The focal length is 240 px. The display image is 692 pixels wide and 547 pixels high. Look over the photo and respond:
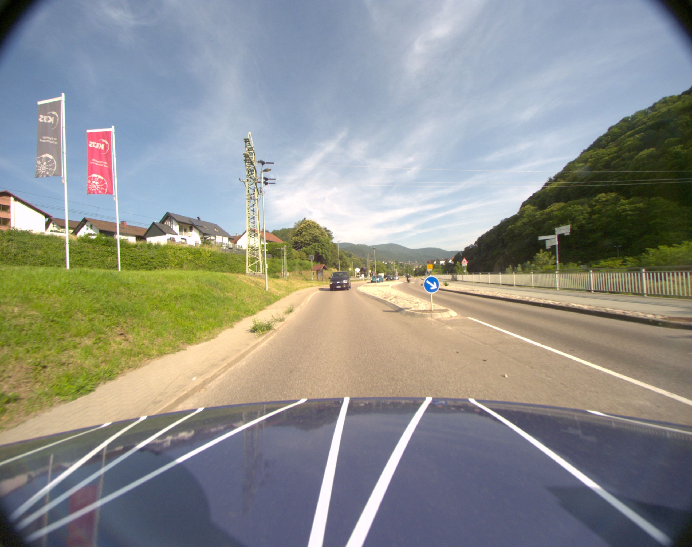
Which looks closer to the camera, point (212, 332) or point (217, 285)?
point (212, 332)

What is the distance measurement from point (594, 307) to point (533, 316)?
8.78 feet

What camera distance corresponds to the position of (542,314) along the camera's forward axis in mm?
8454

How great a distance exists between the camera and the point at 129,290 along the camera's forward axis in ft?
21.5

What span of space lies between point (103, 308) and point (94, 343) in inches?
48.4

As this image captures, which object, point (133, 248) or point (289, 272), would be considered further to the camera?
point (289, 272)

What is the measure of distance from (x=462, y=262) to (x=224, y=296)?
103 feet

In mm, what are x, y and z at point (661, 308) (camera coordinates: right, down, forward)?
(9963, 1015, 7703)

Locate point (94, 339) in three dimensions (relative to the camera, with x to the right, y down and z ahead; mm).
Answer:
(-4445, 1116, 4273)

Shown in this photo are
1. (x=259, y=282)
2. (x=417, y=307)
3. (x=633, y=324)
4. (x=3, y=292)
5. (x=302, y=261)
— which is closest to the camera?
(x=3, y=292)

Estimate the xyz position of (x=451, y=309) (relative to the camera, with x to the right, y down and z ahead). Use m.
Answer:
(4.43, 1.41, 10.38)

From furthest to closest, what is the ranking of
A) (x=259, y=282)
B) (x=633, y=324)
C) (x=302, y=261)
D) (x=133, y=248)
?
(x=302, y=261) > (x=133, y=248) > (x=259, y=282) > (x=633, y=324)

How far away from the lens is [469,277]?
30631mm

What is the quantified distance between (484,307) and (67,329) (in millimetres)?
12780

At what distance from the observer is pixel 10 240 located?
21.7m

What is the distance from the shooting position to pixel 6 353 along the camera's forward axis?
335cm

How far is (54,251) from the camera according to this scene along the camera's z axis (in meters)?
23.4

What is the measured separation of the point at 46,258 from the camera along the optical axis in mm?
22105

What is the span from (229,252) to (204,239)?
41.8 ft

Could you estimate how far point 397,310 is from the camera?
9.94 m

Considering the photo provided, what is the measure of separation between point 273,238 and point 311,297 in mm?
58125

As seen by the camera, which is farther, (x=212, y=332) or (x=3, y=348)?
(x=212, y=332)

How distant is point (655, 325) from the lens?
244 inches
